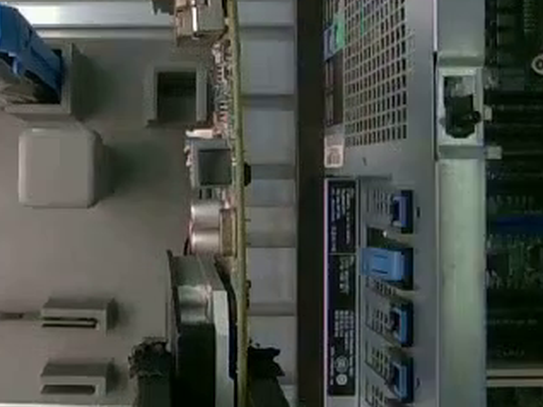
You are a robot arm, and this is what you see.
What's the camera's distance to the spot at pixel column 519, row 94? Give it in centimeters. 39.0 centimeters
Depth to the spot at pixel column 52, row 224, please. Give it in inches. 14.5 inches
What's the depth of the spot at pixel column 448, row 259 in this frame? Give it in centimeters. 23.0 centimeters
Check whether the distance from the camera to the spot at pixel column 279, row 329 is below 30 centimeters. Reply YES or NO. NO
